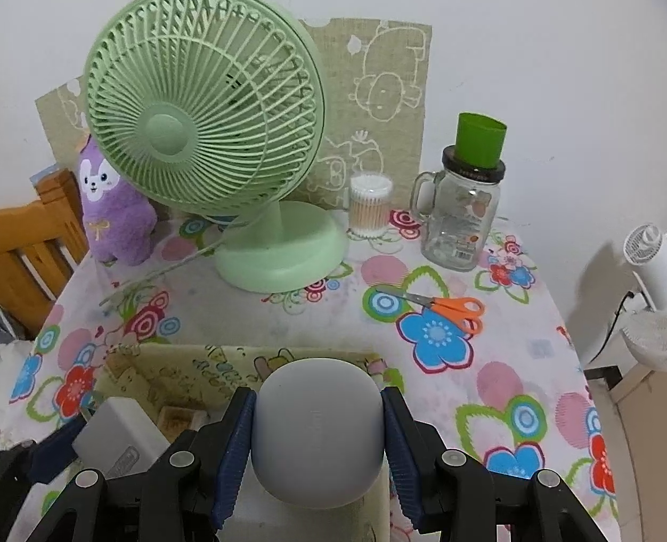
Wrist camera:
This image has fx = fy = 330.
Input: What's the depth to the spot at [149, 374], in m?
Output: 0.217
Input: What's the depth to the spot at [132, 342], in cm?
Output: 31.9
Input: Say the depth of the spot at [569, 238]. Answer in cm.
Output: 53.1
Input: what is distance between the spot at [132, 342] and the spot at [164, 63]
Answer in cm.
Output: 29.5
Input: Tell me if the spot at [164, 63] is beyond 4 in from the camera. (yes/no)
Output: Yes
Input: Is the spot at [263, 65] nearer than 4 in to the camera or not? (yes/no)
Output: No
